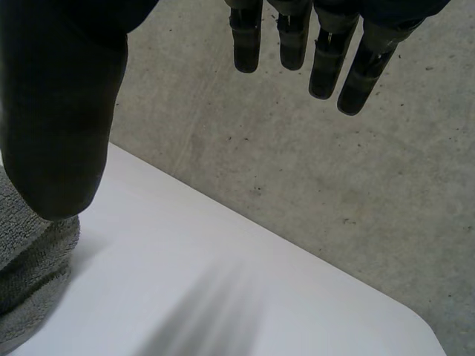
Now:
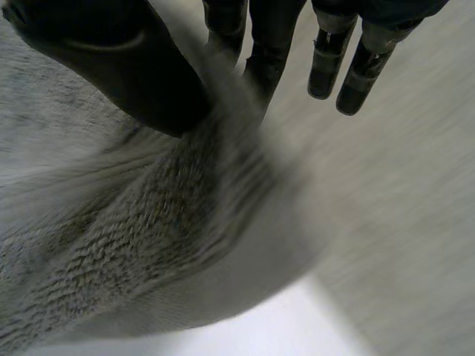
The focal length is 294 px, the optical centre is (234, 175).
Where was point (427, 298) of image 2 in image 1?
[419, 227]
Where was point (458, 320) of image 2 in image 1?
[448, 233]
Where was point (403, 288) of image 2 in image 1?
[399, 228]
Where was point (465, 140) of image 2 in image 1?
[395, 95]
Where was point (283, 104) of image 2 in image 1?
[243, 117]
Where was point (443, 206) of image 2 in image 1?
[401, 150]
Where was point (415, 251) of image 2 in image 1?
[396, 194]
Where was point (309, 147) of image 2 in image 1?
[279, 146]
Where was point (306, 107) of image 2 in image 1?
[264, 113]
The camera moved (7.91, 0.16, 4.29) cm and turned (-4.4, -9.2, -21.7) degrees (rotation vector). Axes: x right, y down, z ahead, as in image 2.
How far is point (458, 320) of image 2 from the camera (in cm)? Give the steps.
Same point in image 1: (448, 233)
Lens distortion: small
Without the rotation = (448, 233) rotated by (4.4, 9.2, 21.7) degrees = (484, 309)
Disparity in x = 484 - 458 = 26 px
Pixels from centre = 484 - 234 = 250 px
Depth = (focal length * move right - pixels from centre * move ahead) / disparity = (294 * 7.91 - 250 * 4.29) / 26 = (2325.54 - 1072.5) / 26 = 1253.04 / 26 = 48.2 cm
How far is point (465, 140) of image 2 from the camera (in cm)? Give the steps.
Same point in image 1: (395, 95)
Lens distortion: small
Without the rotation = (395, 95) rotated by (4.4, 9.2, 21.7) degrees = (492, 144)
Disparity in x = 492 - 465 = 27 px
Pixels from centre = 492 - 234 = 258 px
Depth = (focal length * move right - pixels from centre * move ahead) / disparity = (294 * 7.91 - 258 * 4.29) / 27 = (2325.54 - 1106.82) / 27 = 1218.72 / 27 = 45.1 cm
